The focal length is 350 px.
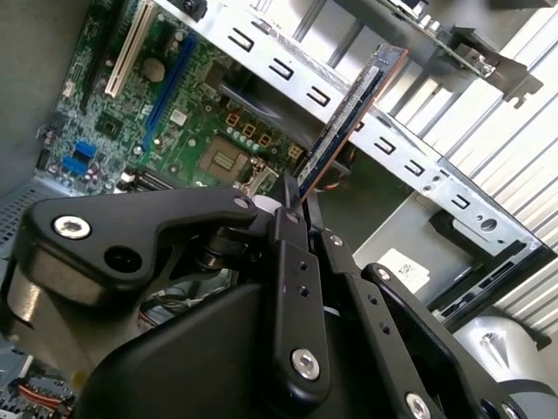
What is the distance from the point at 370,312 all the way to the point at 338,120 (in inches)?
3.30

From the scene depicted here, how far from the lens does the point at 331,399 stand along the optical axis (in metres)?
0.065

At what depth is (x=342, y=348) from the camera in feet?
0.261

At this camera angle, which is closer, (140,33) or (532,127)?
(140,33)

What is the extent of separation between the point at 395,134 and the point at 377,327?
0.407ft

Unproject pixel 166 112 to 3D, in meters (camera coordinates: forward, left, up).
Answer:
(0.330, 0.107, 0.093)

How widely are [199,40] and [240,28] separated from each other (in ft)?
0.554

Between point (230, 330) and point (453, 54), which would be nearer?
point (230, 330)

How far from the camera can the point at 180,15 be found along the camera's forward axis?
152 mm

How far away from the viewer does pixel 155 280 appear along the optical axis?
89 millimetres

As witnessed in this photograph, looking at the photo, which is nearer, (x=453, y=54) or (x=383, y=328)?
(x=383, y=328)

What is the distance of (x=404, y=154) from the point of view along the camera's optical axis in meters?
0.183

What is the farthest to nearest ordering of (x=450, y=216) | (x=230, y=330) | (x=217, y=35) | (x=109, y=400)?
(x=450, y=216)
(x=217, y=35)
(x=230, y=330)
(x=109, y=400)

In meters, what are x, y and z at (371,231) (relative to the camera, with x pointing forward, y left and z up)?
(0.231, -0.063, -0.015)

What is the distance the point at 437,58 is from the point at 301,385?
33.5 cm

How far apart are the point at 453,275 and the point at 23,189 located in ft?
1.345

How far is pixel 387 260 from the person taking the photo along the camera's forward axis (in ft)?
0.783

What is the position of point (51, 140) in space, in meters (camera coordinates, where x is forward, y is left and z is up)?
(0.340, 0.225, 0.068)

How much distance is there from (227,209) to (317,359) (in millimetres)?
50

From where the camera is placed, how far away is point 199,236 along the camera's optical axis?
0.098 meters

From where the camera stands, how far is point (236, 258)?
107 mm

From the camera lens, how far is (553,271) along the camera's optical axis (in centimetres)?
43.3

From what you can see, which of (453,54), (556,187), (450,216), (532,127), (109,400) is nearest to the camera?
(109,400)
